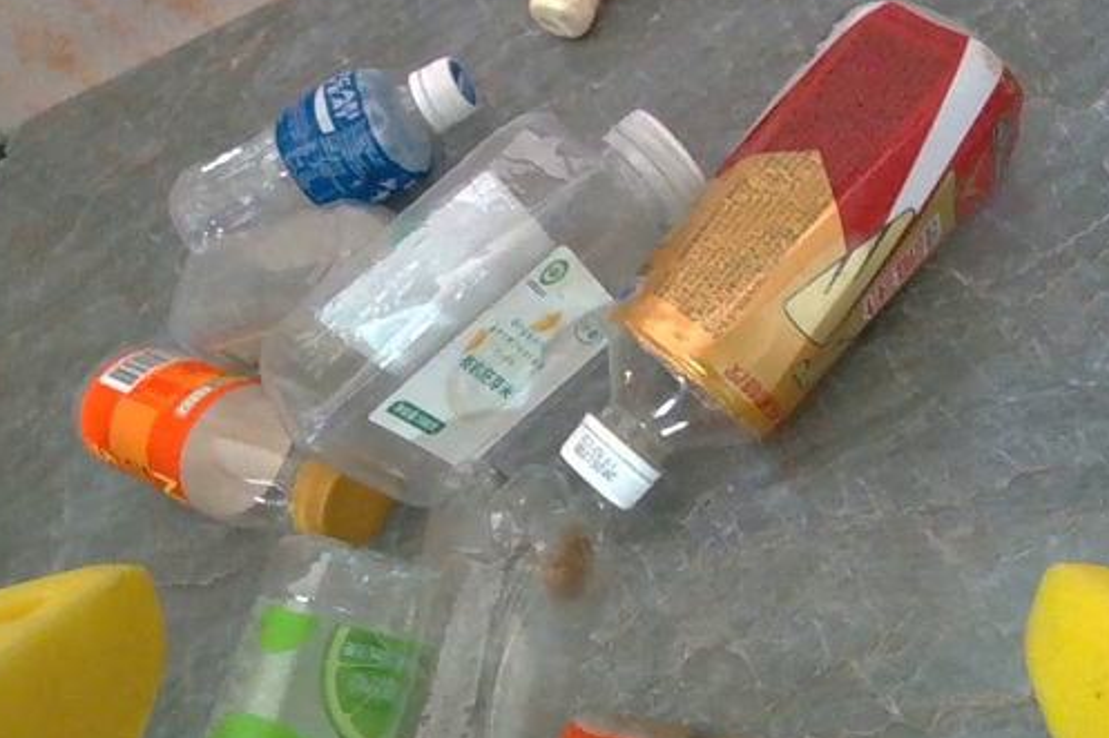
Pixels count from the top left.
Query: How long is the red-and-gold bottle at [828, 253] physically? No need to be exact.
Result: 18 centimetres
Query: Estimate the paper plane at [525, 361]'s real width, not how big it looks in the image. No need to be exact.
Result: not found
